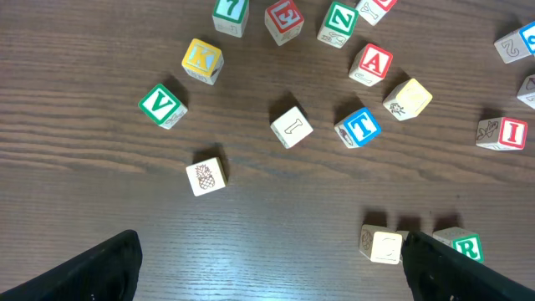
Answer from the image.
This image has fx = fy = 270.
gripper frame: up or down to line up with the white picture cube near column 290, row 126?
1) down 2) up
1

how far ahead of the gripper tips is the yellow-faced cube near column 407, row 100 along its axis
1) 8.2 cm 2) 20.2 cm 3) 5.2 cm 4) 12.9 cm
2

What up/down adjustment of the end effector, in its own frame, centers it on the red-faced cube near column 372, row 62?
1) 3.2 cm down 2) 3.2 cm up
2

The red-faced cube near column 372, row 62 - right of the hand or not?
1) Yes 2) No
1

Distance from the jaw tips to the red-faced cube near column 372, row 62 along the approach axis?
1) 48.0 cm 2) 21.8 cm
2

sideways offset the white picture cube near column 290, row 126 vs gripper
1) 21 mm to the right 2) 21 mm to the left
1

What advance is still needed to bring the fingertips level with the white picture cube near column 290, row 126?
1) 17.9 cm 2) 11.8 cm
1

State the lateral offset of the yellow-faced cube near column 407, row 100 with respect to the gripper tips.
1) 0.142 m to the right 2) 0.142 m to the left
1

